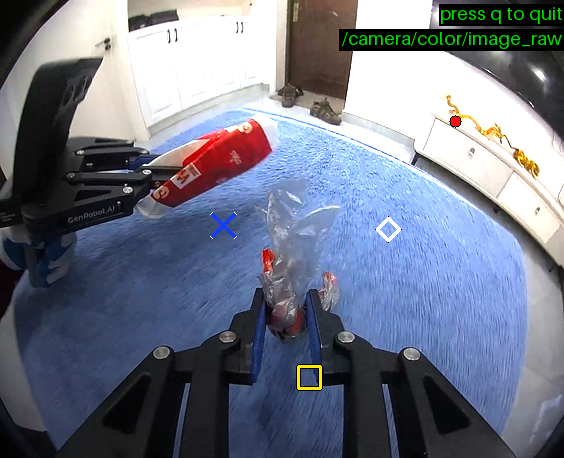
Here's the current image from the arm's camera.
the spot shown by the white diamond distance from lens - 20.5 cm.
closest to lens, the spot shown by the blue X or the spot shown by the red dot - The spot shown by the blue X.
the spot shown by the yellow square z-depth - 12.5 cm.
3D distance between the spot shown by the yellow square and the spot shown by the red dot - 136.6 cm.
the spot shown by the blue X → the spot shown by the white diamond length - 16.5 cm.
